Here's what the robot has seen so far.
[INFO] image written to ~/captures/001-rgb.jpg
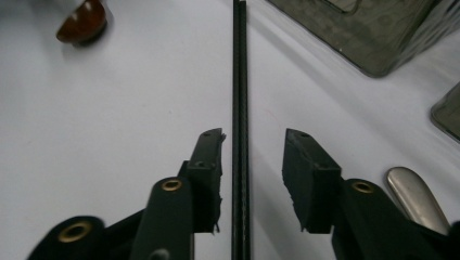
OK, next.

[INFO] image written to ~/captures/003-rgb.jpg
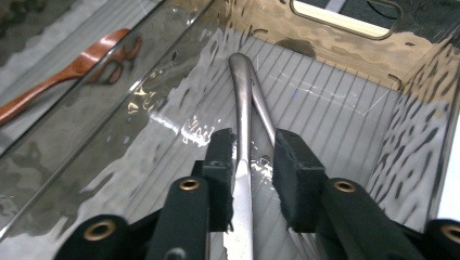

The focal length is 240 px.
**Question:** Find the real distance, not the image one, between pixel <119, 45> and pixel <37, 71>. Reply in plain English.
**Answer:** Between pixel <119, 45> and pixel <37, 71>, the distance is 164 millimeters.

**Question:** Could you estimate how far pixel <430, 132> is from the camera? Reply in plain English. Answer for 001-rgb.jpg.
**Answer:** Pixel <430, 132> sits 138 millimeters from the camera.

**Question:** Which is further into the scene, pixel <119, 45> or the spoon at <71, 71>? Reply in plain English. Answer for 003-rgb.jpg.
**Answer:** Comparing pixel <119, 45> with the spoon at <71, 71>, the object at greater depth is the spoon at <71, 71>.

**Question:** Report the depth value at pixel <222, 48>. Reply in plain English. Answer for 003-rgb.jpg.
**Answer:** In camera coordinates, pixel <222, 48> has a depth of 203 millimeters.

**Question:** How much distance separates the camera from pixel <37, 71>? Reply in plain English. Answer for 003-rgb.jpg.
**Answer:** The scene depth at pixel <37, 71> is 243 millimeters.

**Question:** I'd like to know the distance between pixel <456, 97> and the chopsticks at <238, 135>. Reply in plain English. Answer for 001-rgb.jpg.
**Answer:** The segment joining pixel <456, 97> and the chopsticks at <238, 135> has a length of 119 millimeters.

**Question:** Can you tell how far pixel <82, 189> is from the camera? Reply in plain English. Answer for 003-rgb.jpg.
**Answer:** The camera sees pixel <82, 189> at a depth of 130 millimeters.

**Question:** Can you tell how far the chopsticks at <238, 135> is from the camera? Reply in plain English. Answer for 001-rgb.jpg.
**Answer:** In camera coordinates, the chopsticks at <238, 135> have a depth of 154 millimeters.

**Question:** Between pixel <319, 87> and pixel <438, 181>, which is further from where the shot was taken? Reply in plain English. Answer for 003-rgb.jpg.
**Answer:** Seen from the camera, of pixel <438, 181> and pixel <319, 87> the further one is pixel <319, 87>.

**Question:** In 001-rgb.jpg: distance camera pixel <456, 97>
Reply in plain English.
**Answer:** Seen from the camera, pixel <456, 97> lies at a depth of 124 millimeters.

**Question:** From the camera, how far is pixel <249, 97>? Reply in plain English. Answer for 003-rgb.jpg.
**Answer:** The distance between the lens and pixel <249, 97> is 202 millimeters.

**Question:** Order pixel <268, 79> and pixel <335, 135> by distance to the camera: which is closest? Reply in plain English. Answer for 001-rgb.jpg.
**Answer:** Between pixel <268, 79> and pixel <335, 135>, the one that comes first in depth is pixel <335, 135>.

